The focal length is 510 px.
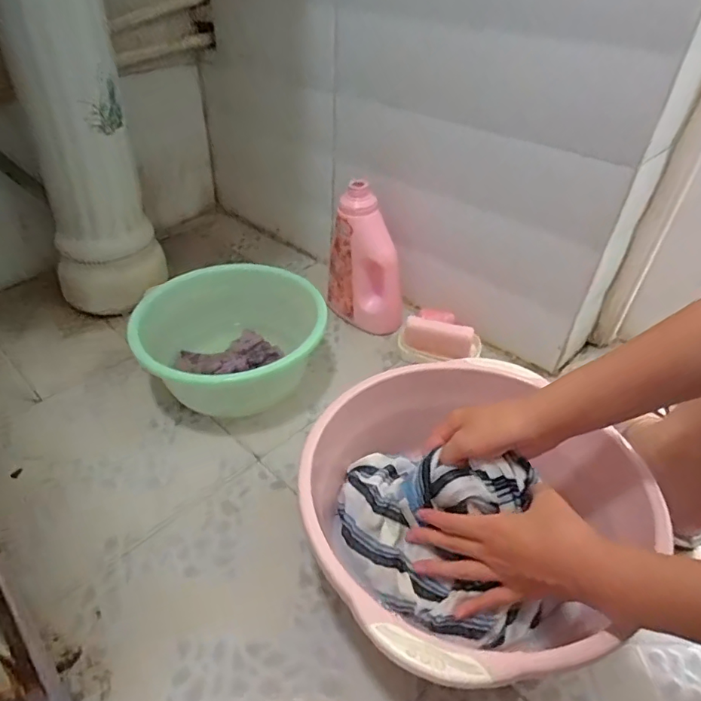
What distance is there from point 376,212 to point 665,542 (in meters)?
0.55

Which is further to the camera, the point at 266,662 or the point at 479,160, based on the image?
the point at 479,160

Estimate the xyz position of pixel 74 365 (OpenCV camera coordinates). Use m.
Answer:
(-0.450, 0.025, 0.794)

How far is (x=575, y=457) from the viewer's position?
1.722ft

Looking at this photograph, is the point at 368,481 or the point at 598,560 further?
the point at 368,481

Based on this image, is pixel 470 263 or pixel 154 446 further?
pixel 470 263

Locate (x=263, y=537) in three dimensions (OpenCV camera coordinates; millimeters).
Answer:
(-97, 206, 543)

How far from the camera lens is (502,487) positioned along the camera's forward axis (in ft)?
1.44

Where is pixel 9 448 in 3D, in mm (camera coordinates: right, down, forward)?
(-448, 128, 630)

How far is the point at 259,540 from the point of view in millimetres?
539

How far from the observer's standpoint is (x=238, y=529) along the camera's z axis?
0.55m

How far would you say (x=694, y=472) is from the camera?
503 millimetres

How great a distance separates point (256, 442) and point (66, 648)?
0.29 m

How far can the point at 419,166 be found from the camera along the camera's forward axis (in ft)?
2.54

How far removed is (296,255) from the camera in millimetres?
1092

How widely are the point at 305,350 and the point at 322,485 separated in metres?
0.17

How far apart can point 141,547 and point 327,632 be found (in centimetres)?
22.0

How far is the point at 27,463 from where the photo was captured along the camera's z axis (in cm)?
61.5

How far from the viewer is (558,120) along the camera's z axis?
0.65 meters

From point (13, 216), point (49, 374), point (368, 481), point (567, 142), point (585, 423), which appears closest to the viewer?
point (585, 423)

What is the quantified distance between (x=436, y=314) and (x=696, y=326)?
45.5cm

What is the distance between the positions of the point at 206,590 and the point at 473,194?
2.163ft

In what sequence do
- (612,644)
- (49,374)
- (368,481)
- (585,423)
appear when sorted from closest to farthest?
(612,644) < (585,423) < (368,481) < (49,374)
